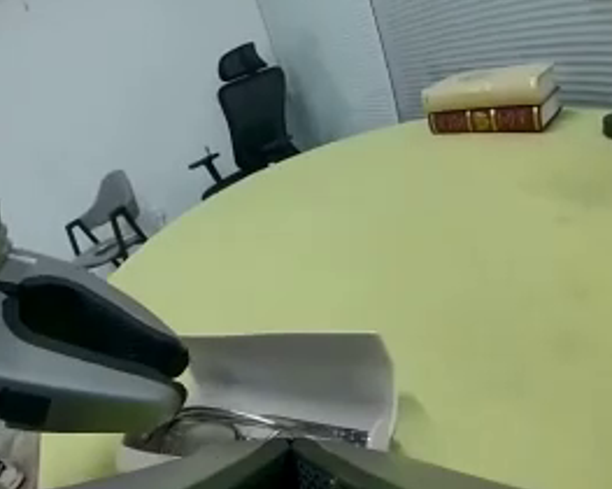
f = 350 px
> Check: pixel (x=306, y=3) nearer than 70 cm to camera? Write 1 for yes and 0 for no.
0
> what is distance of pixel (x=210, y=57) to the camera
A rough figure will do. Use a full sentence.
From where the picture was taken, pixel (x=210, y=57) is about 209 cm away.
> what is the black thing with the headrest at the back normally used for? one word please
sitting
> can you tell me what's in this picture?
a robot gripper is by an open white case on a yellow-green table, with a couple of books on the far side and two chairs in the background.
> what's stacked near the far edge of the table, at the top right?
two books
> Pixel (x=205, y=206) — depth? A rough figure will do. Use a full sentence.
The distance between the lens and pixel (x=205, y=206) is 71 cm.
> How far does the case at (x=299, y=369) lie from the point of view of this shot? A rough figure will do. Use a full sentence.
From the viewpoint of this photo, the case at (x=299, y=369) is 19 cm away.
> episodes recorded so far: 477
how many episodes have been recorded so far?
477 episodes
